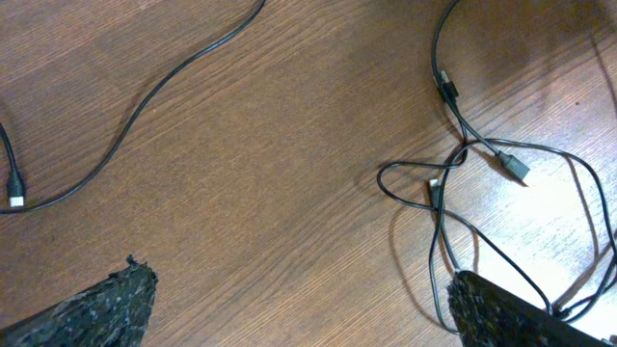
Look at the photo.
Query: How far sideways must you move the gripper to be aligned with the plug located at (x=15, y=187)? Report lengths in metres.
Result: left by 0.239 m
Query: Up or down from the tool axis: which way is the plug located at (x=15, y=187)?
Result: down
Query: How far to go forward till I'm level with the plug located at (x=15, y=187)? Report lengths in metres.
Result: approx. 0.151 m
